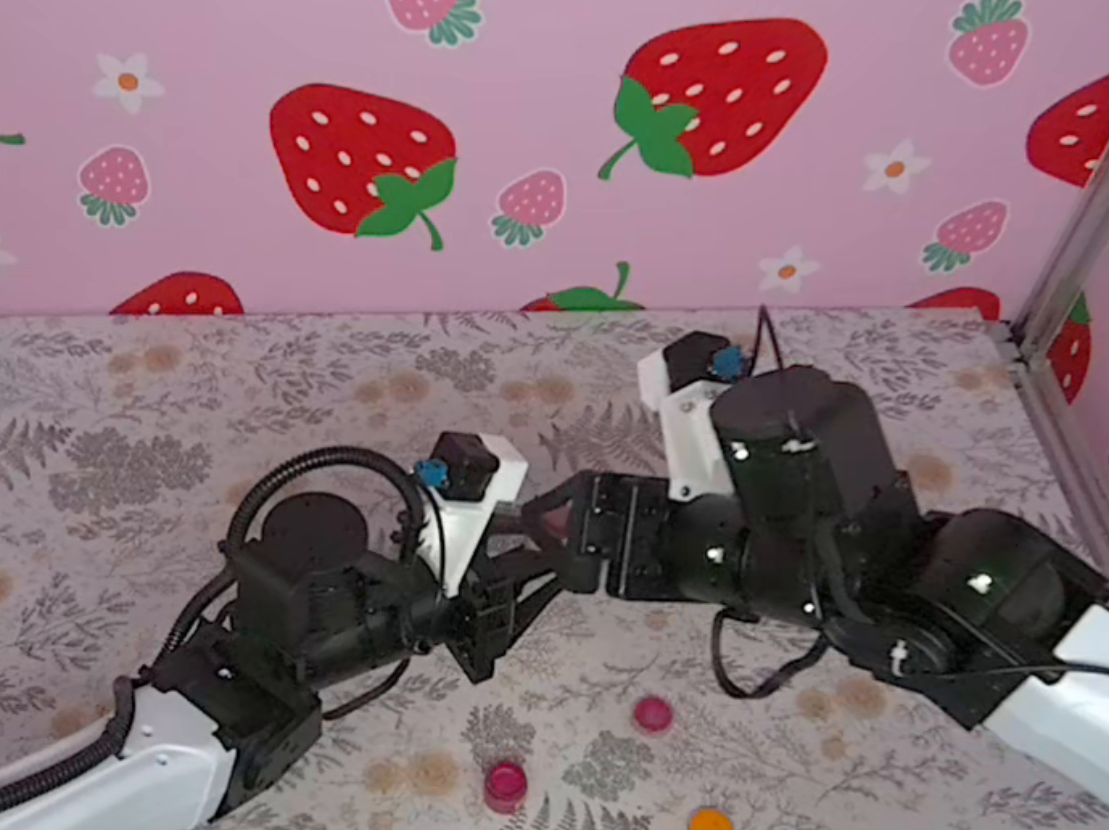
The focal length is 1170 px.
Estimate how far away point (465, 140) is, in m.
1.104
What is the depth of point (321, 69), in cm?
104.9
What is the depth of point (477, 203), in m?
1.158
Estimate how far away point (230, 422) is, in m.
1.158
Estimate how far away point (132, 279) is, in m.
1.219
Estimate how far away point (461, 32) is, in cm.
102.3
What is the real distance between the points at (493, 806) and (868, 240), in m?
0.689
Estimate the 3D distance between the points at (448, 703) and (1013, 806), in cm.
44.6
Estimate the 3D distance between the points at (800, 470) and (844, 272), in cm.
78.9
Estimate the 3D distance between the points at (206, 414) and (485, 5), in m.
0.466
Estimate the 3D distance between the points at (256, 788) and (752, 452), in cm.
31.3
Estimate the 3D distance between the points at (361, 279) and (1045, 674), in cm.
86.2
